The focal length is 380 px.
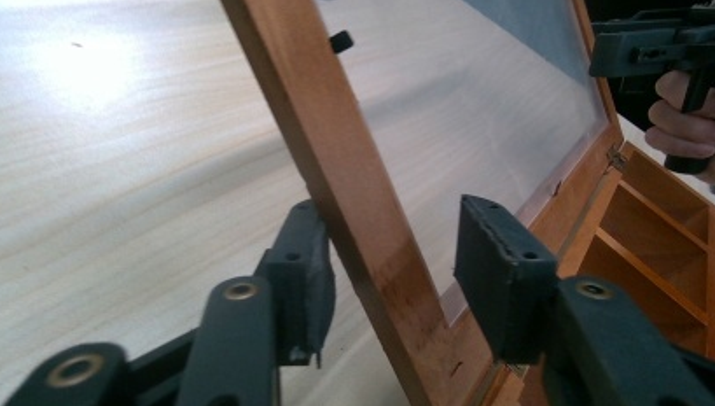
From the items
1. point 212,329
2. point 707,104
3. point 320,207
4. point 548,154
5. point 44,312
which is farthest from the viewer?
point 707,104

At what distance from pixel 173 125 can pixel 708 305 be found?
26.7cm

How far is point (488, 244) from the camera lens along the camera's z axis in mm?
80

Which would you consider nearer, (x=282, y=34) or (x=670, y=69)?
(x=282, y=34)

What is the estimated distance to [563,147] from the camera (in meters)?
0.219

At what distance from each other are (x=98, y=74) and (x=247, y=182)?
0.323 ft

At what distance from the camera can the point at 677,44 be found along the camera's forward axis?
212 mm

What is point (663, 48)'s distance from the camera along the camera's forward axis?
0.213m

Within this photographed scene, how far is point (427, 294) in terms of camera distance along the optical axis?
0.329 feet

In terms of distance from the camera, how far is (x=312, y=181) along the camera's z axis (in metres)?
0.085

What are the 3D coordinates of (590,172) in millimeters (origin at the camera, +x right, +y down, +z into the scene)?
(138, -18, 223)

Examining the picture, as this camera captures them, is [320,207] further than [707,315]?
No

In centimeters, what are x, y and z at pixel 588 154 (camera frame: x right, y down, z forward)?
(14.3, -3.0, 23.3)

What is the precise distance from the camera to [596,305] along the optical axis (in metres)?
0.061

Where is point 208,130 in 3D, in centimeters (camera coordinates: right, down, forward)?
(-7.8, -3.8, 20.0)

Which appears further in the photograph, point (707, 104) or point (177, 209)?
point (707, 104)

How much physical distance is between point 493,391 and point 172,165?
0.160 metres

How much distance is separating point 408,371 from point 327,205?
45 millimetres

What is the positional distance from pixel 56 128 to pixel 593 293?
208 mm

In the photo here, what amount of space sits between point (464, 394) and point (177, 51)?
9.37 inches

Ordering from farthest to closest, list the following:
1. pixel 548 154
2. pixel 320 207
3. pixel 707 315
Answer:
pixel 548 154, pixel 707 315, pixel 320 207

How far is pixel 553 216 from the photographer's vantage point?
0.182 m

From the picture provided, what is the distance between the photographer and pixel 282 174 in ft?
0.651
